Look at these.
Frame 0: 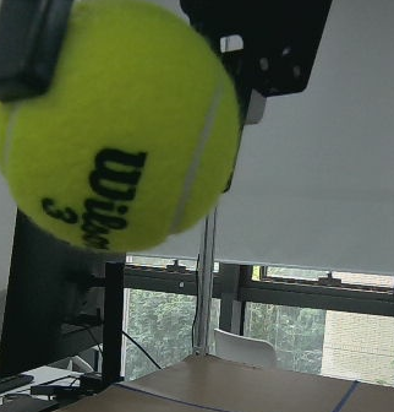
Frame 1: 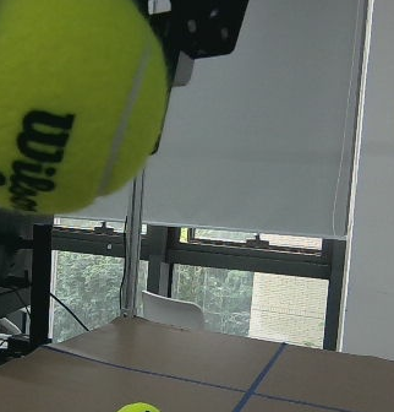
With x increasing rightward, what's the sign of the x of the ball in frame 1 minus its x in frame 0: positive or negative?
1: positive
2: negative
2: negative
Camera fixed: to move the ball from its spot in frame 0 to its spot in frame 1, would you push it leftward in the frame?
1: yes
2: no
1: yes
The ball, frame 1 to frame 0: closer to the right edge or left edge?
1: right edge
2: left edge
1: right edge
